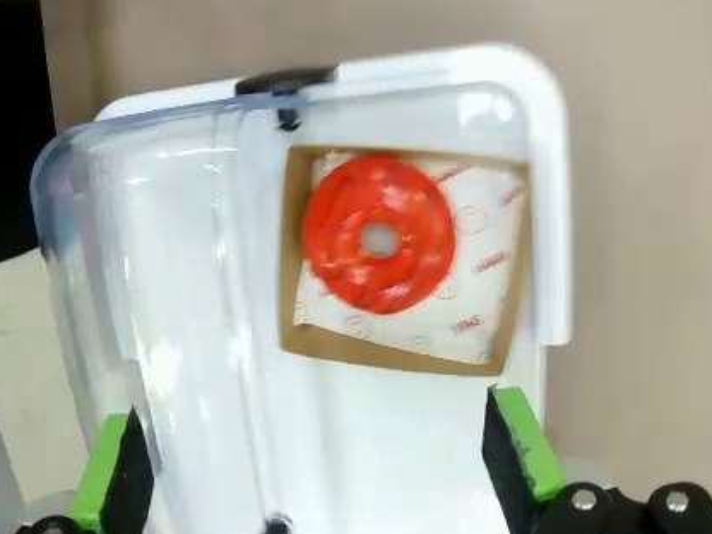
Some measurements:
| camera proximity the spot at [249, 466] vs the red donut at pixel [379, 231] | The red donut at pixel [379, 231]. |
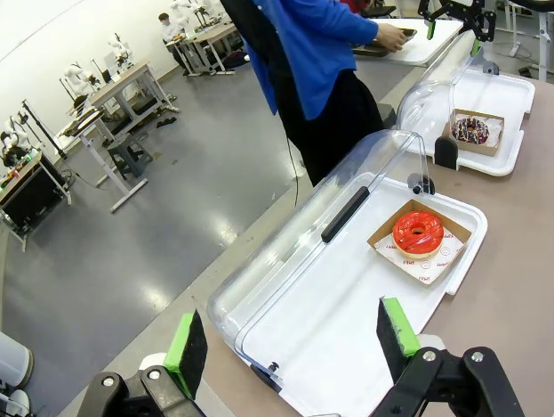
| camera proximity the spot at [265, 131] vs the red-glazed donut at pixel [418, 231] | The red-glazed donut at pixel [418, 231]. |
